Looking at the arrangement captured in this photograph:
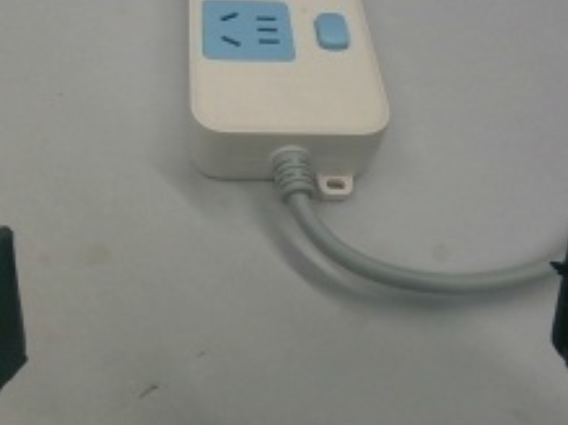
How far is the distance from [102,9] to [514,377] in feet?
0.736

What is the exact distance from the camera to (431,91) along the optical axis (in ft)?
0.826

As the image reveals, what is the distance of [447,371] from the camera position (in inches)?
7.27

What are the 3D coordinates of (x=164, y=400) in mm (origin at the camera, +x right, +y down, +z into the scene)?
(-36, 56, 166)

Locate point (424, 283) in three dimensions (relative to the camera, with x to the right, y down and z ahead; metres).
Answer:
(0.045, 0.023, 0.186)

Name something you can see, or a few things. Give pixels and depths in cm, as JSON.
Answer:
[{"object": "glossy white plastic power strip", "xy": [286, 58], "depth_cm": 20.9}]

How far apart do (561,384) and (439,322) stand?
42 mm

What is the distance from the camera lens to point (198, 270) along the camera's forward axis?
190mm

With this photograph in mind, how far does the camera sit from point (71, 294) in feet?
0.586

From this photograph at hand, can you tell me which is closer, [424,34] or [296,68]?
[296,68]

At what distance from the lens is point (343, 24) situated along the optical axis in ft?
0.724

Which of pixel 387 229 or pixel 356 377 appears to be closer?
pixel 356 377

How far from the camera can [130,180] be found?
0.205 m

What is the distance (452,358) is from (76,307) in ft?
0.402

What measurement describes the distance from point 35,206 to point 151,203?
0.135 feet

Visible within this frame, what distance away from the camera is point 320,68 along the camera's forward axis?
0.685ft

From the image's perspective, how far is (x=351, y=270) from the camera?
0.609 feet
